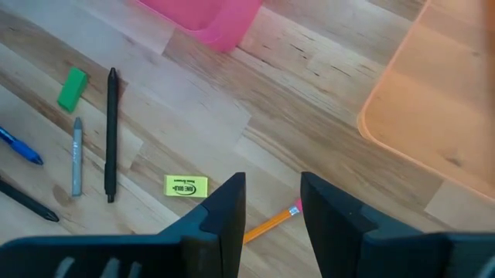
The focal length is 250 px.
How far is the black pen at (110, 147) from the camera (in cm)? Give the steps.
Actual size ≈ 14.6 cm
Opposite edges: (110, 202), (112, 67)
Apparent size = √((112 - 110)² + (202 - 67)²) = 135 px
Depth = focal length × actual size / apparent size = 250 × 14.6 / 135 = 27.0 cm
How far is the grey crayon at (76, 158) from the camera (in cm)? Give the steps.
Actual size ≈ 8.8 cm
Opposite edges: (76, 195), (78, 117)
Apparent size = √((78 - 76)² + (195 - 117)²) = 78 px
Depth = focal length × actual size / apparent size = 250 × 8.8 / 78 = 28.2 cm
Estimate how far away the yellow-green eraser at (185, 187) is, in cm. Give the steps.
Actual size ≈ 2.0 cm
Opposite edges: (185, 196), (186, 176)
Apparent size = √((186 - 185)² + (196 - 176)²) = 20 px
Depth = focal length × actual size / apparent size = 250 × 2.0 / 20 = 25.0 cm
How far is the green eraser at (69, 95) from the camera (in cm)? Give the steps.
Actual size ≈ 4.8 cm
Opposite edges: (64, 109), (80, 70)
Apparent size = √((80 - 64)² + (109 - 70)²) = 42 px
Depth = focal length × actual size / apparent size = 250 × 4.8 / 42 = 28.6 cm
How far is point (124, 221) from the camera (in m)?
0.269
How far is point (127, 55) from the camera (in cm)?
27.3
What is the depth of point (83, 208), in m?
0.279
